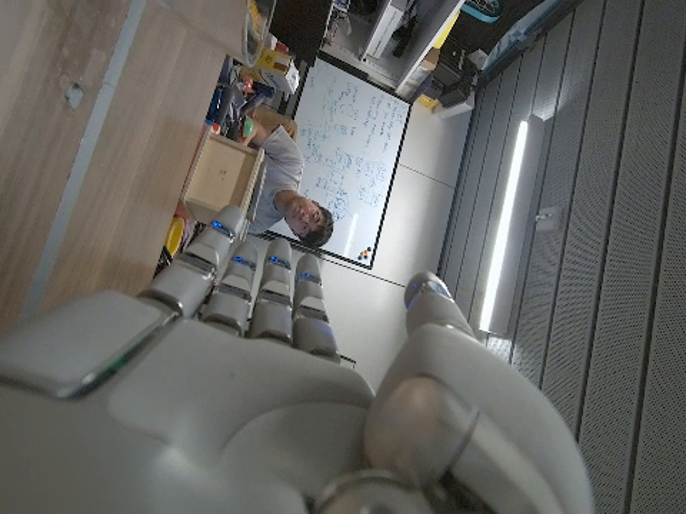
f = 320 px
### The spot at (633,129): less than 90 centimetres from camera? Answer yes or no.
no

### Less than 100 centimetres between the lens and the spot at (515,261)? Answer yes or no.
no

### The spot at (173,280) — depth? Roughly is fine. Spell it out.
ten centimetres

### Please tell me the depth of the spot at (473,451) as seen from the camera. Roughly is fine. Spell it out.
five centimetres

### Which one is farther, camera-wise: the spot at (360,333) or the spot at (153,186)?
the spot at (360,333)

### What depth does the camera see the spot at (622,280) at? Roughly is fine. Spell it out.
one hundred thirty centimetres

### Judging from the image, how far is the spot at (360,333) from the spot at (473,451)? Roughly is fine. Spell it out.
two hundred thirty-four centimetres

